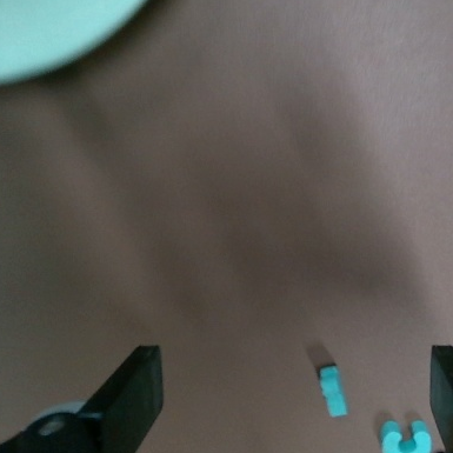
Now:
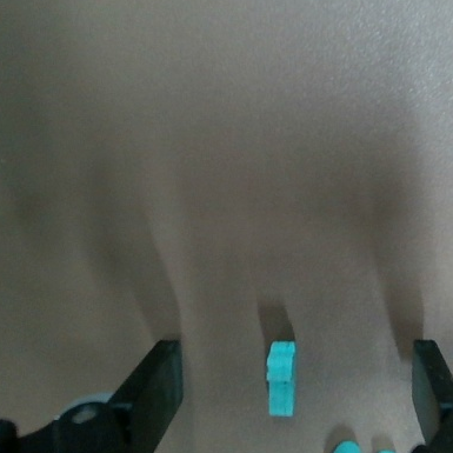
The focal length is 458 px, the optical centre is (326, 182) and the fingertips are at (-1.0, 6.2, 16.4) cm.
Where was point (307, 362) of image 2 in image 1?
[348, 376]
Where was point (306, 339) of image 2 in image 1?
[343, 362]
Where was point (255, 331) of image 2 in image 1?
[307, 364]
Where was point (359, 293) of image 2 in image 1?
[375, 322]
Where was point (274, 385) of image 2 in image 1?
[329, 397]
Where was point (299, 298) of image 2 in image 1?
[332, 337]
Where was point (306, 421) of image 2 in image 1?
[357, 415]
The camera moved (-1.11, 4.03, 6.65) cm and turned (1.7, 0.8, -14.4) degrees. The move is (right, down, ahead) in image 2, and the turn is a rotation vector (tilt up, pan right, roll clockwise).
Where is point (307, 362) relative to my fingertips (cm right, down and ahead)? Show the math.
In image 1: (348, 376)
Lens distortion: small
With the camera's turn undone = (348, 376) rotated by (-1.7, -0.8, 14.4) degrees = (291, 391)
Parallax in y = 391 - 362 = 29 px
Pixels from centre = 391 - 182 = 209 px
Depth = (focal length × move down - pixels from centre × move ahead) / parallax = (458 × 4.03 - 209 × 6.65) / 29 = (1845.74 - 1389.85) / 29 = 455.89 / 29 = 15.7 cm
Right of the camera = (x - centre x) × depth / focal length = (307 - 326) × 15.7 / 458 = -0.7 cm
Down from the camera = (y - centre y) × depth / focal length = (362 - 182) × 15.7 / 458 = 6.2 cm
Offset = (right, down, depth) - fingertips = (-0.7, 6.2, 15.7) - (-1.0, 6.2, 16.4) = (0.3, 0.0, -0.7) cm
Between the fingers? yes
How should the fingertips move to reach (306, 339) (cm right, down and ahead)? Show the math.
In image 1: (343, 362)
Lens distortion: small
With the camera's turn undone = (343, 362) rotated by (-1.7, -0.8, 14.4) degrees = (289, 376)
Parallax in y = 376 - 339 = 37 px
Pixels from centre = 376 - 182 = 194 px
Depth = (focal length × move down - pixels from centre × move ahead) / parallax = (458 × 4.03 - 194 × 6.65) / 37 = (1845.74 - 1290.1) / 37 = 555.64 / 37 = 15.0 cm
Right of the camera = (x - centre x) × depth / focal length = (306 - 326) × 15.0 / 458 = -0.7 cm
Down from the camera = (y - centre y) × depth / focal length = (339 - 182) × 15.0 / 458 = 5.1 cm
Offset = (right, down, depth) - fingertips = (-0.7, 5.1, 15.0) - (-1.0, 6.2, 16.4) = (0.3, -1.1, -1.4) cm
Between the fingers? maybe
